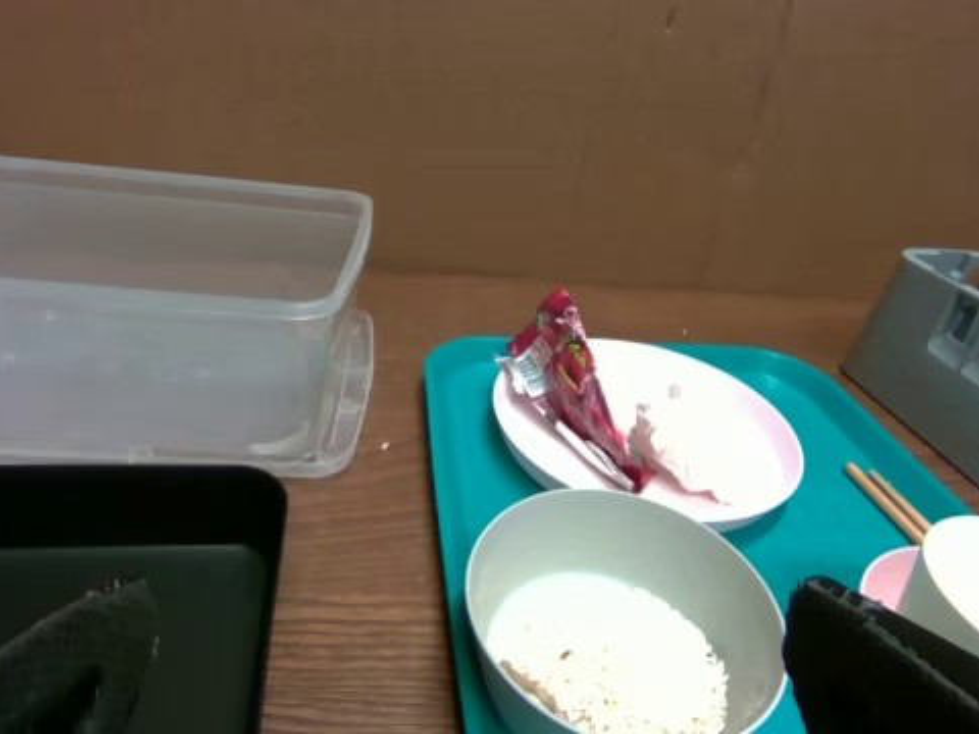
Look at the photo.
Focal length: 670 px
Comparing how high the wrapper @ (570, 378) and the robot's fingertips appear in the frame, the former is higher.
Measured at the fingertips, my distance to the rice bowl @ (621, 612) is 213 millimeters.
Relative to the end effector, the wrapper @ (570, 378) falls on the right.
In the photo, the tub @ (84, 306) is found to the left of the gripper.
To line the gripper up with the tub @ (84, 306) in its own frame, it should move 174 millimeters left and 32 millimeters down.
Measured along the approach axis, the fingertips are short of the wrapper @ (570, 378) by 281 millimeters.
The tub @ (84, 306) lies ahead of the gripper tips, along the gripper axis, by 205 millimeters.
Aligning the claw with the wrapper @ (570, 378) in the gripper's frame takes 57 millimeters right and 106 millimeters down.
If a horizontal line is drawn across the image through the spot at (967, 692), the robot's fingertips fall above it.
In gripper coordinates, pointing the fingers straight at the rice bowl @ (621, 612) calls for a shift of 64 millimeters right and 148 millimeters down.
